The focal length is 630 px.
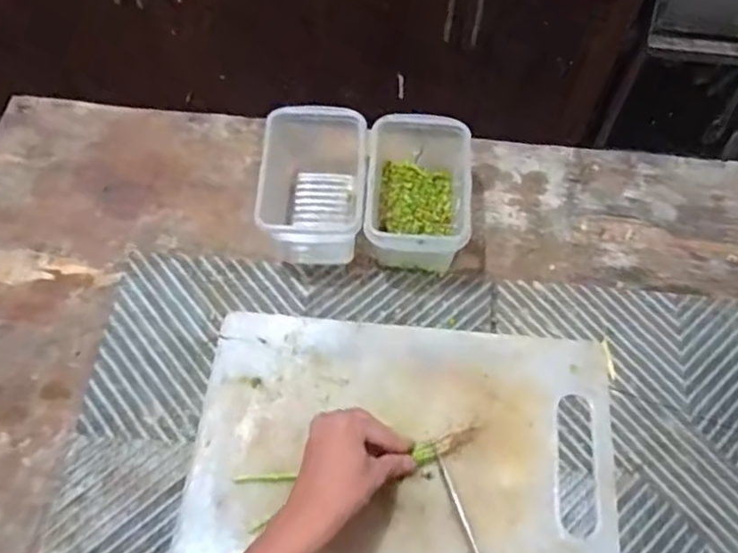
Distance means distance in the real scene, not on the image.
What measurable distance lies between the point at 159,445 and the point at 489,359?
13.01 inches

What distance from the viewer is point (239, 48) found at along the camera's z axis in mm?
1361

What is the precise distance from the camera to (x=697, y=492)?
57.8 cm

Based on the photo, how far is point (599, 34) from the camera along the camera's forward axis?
1185 millimetres

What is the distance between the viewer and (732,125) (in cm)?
124.2

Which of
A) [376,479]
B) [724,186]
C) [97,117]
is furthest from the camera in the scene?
[97,117]

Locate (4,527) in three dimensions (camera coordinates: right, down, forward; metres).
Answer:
(-0.323, 0.225, 0.597)

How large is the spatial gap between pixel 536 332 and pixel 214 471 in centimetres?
34.6

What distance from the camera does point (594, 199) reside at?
734 millimetres

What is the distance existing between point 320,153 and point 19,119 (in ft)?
1.233

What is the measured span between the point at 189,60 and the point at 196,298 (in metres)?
0.872

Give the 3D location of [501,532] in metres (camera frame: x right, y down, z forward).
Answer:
(0.123, 0.235, 0.570)

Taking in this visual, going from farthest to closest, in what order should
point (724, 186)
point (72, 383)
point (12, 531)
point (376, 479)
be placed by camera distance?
point (724, 186) > point (72, 383) > point (12, 531) > point (376, 479)

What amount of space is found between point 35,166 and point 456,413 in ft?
1.867

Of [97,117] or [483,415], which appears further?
[97,117]

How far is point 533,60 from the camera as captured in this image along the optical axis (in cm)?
124.3

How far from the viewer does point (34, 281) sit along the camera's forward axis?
70.4 centimetres

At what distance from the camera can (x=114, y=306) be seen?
686 millimetres

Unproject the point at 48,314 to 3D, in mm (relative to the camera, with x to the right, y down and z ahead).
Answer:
(-329, 39, 685)

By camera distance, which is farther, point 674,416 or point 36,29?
point 36,29

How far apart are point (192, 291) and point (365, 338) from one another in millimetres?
194

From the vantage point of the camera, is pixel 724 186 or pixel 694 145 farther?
pixel 694 145

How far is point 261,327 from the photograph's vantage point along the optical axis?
660 millimetres
